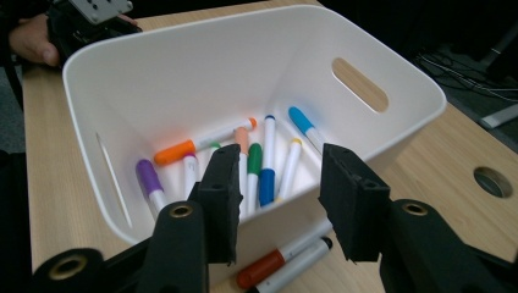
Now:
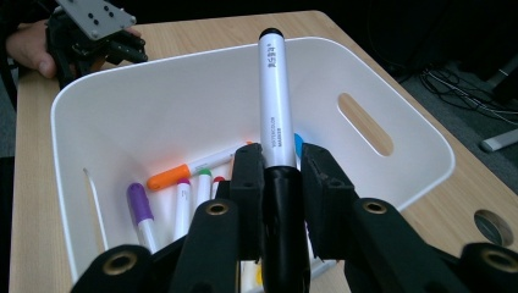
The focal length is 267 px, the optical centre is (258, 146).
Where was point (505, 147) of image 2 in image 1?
[503, 123]
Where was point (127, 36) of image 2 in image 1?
[125, 24]
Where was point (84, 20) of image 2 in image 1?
[84, 4]
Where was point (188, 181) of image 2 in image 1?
[194, 155]
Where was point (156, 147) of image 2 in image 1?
[161, 122]
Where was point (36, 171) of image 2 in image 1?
[47, 156]
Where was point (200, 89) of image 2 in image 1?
[200, 61]
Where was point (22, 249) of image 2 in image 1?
[41, 226]
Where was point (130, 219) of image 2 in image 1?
[140, 191]
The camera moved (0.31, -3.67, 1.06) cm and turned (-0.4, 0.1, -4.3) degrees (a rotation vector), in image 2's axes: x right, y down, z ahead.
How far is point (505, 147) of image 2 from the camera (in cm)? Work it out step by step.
In image 1: (503, 123)
Lens distortion: small
With the camera's turn undone = (503, 123) rotated by (0.4, -0.1, 4.3) degrees = (503, 140)
Disparity in y = 140 - 147 = -7 px, too small to triangulate
Estimated depth ≈ 145.1 cm
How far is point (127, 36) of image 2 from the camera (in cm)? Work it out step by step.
In image 1: (125, 24)
Lens distortion: small
With the camera's turn undone = (125, 24) rotated by (0.4, -0.1, 4.3) degrees = (134, 12)
Disparity in y = 12 - 36 = -24 px
Pixels from centre = 12 - 146 = -134 px
Depth = (focal length * move down - pixels from centre * move ahead) / disparity = (267 * (-3.67) - (-134) * 1.06) / (-24) = (-979.89 - (-142.04)) / (-24) = -837.85 / (-24) = 34.9 cm
